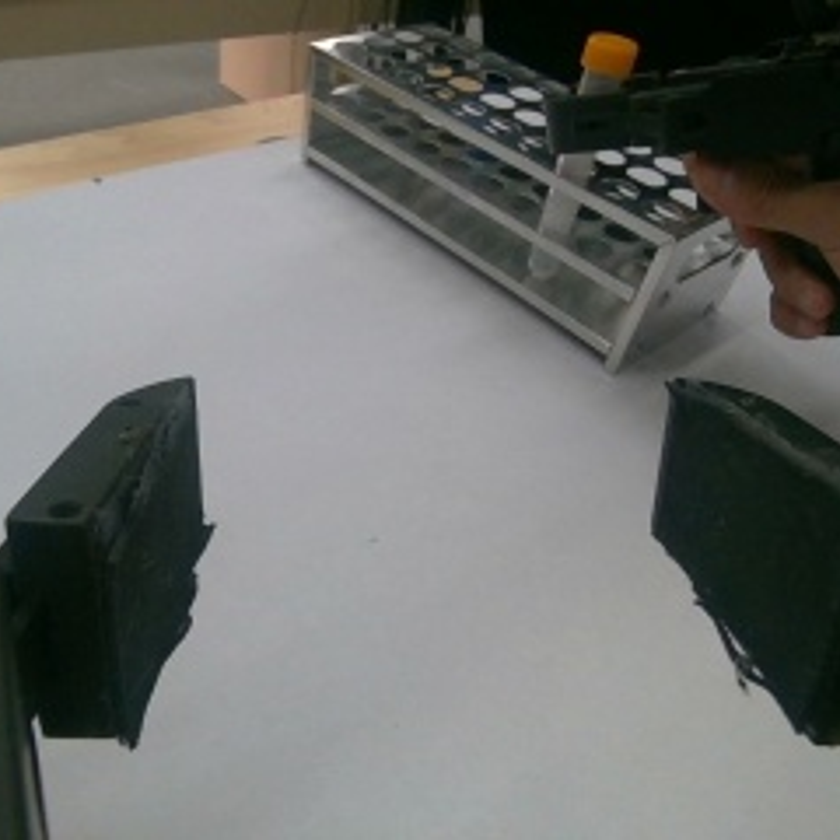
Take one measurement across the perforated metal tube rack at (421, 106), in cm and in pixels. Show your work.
Real span ≈ 25.9 cm
Edge pixels: (320, 43), (709, 310)
Span in pixels = √((709 − 320)² + (310 − 43)²) = 472 px
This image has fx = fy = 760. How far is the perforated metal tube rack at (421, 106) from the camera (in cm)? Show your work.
Depth = focal length × real span / span in pixels = 760 × 25.9 / 472 = 41.7 cm
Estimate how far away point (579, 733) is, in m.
0.230
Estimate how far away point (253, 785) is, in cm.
20.7
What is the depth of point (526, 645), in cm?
25.0
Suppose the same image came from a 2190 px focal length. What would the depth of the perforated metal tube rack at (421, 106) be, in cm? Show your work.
Depth = focal length × real span / span in pixels = 2190 × 25.9 / 472 = 120.2 cm
